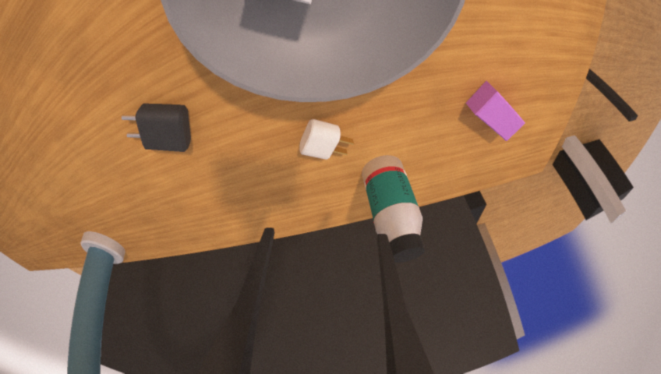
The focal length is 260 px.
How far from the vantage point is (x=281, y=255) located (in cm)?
72.7

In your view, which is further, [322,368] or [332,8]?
[322,368]

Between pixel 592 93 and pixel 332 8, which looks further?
pixel 592 93

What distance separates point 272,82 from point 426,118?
142mm

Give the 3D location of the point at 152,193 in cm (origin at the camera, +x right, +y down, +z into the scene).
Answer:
(-20.4, 0.8, 24.6)

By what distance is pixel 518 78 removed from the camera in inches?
7.10

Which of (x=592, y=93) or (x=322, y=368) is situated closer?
(x=322, y=368)

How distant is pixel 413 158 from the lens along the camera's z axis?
25.5cm

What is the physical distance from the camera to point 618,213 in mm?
942

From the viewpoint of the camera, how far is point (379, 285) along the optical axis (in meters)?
0.613

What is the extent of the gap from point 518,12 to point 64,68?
1.208ft

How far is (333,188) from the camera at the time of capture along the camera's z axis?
0.915 feet

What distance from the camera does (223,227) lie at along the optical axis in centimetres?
31.7

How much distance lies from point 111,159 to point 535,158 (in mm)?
521

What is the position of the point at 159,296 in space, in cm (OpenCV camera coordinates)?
(-61.0, 39.0, 71.7)

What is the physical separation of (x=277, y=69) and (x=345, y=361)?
61.8 cm

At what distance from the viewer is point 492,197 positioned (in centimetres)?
192.4
